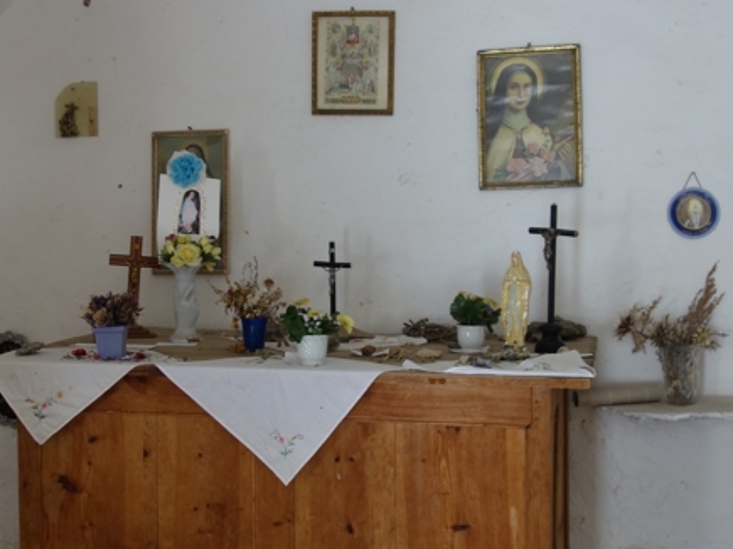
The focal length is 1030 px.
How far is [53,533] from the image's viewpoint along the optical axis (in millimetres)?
3252

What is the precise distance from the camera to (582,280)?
3.75 m

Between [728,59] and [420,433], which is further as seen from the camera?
[728,59]

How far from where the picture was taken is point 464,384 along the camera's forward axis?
295 centimetres

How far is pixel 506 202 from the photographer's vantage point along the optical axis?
3764mm

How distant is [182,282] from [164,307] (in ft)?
1.58

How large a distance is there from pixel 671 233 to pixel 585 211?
12.3 inches

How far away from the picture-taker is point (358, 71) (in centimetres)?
383

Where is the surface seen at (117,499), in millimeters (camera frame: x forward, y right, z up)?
(3203, -777, -701)

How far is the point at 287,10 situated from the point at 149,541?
6.54ft

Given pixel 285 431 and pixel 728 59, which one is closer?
pixel 285 431

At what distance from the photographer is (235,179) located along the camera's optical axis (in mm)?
3946

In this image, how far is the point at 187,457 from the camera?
3147 mm

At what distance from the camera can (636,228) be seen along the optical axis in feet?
12.1

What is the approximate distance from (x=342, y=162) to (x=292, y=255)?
1.32 feet

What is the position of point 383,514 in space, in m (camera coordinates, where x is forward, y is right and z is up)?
(3.04, 0.05, -0.71)

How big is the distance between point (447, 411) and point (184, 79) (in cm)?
177

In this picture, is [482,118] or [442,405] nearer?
[442,405]

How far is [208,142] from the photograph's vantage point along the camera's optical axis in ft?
12.9

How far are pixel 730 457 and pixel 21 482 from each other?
7.98ft

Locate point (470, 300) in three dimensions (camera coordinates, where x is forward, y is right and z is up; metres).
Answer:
(3.29, 0.34, -0.08)
